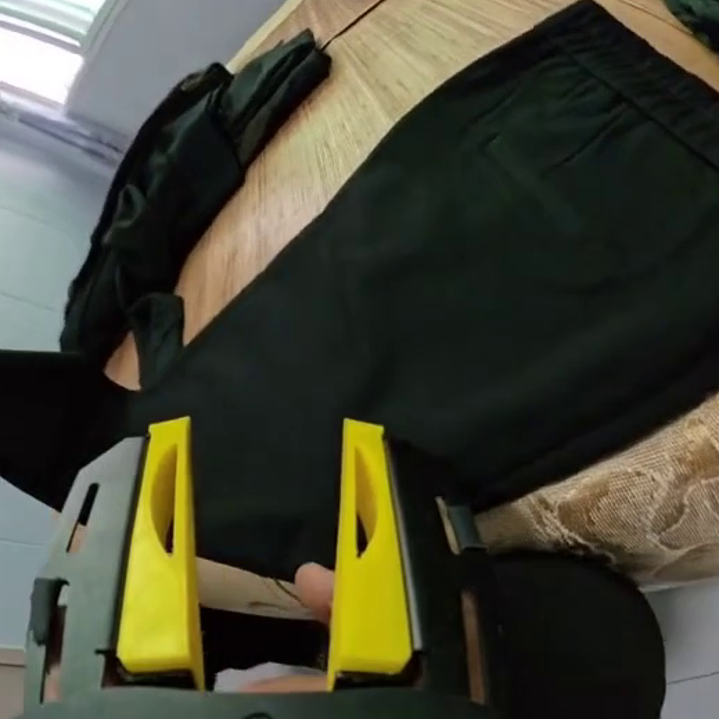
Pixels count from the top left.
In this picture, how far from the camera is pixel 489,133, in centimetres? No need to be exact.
27 cm

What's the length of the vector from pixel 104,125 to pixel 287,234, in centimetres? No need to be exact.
238 cm

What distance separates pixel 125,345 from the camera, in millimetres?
939 mm

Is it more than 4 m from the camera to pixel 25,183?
Nope

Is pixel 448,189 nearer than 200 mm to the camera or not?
Nope

